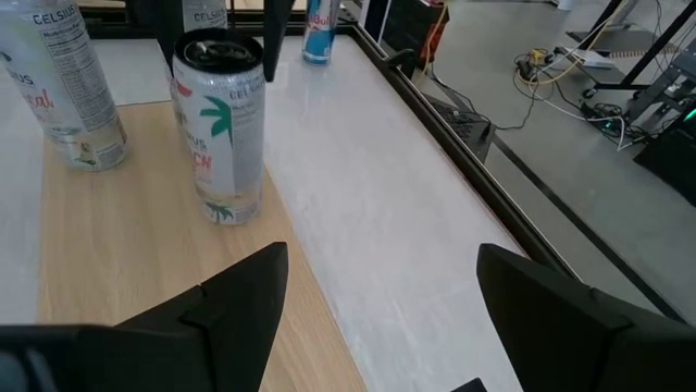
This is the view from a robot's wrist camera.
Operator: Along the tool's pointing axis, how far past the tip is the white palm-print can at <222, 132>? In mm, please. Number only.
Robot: 154
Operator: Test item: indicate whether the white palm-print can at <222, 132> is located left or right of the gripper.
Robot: left
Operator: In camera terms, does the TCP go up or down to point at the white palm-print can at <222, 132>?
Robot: up
